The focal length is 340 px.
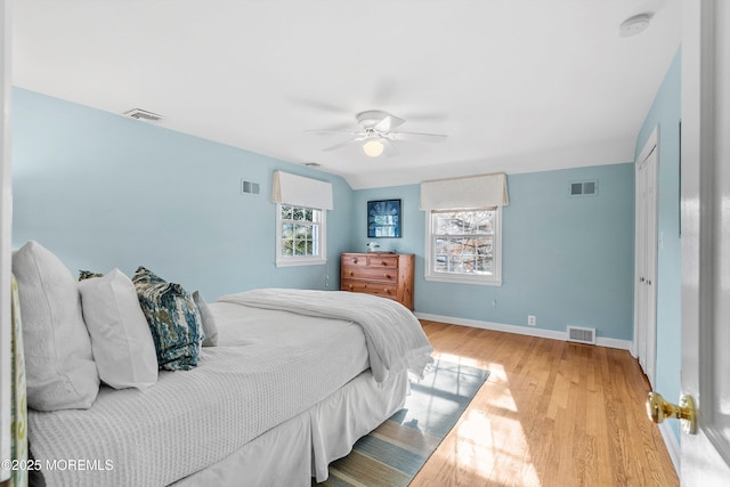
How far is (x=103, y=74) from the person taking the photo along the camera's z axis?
2.35m

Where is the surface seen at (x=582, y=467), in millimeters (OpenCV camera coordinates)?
(1206, 1241, 1874)

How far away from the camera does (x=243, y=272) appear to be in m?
4.18

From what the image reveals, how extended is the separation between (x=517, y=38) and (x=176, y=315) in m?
2.24

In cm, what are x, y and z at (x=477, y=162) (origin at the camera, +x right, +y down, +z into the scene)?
(154, -111, 462)

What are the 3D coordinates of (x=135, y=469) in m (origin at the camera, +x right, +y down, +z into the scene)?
(-0.69, 0.68, 1.02)

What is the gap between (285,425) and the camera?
1565 mm

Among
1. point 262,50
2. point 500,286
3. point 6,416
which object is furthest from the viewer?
point 500,286

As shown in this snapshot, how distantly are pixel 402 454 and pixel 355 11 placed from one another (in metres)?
2.42

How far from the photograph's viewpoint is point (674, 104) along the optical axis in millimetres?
2041

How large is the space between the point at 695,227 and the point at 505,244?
4.37 metres

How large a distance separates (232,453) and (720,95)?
1710 millimetres

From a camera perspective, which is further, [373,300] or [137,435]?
[373,300]

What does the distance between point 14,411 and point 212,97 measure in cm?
265

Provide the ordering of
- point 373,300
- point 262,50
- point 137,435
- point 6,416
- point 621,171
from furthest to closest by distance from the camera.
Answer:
point 621,171 → point 373,300 → point 262,50 → point 137,435 → point 6,416

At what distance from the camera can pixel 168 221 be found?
11.3 ft

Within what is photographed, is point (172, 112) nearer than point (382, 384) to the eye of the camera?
No

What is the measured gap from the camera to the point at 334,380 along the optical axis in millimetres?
1832

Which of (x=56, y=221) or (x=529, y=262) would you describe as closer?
(x=56, y=221)

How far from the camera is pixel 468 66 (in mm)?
2199

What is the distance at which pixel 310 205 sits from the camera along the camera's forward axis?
5.07m

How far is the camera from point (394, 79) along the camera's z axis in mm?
2369

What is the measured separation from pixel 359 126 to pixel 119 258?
2542mm
